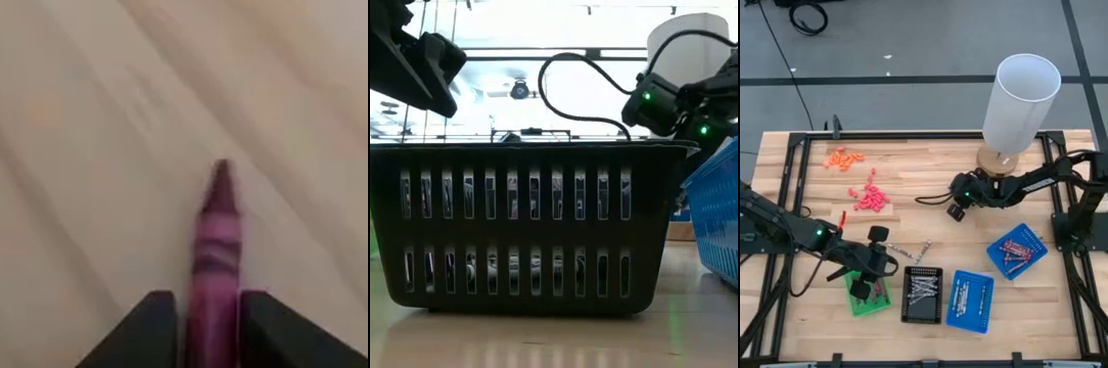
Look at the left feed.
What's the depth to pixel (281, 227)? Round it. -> About 5 inches
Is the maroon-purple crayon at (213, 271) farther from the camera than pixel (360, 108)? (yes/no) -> No
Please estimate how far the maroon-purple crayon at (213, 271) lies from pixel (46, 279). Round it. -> About 1 inch
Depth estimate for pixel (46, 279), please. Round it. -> About 4 inches
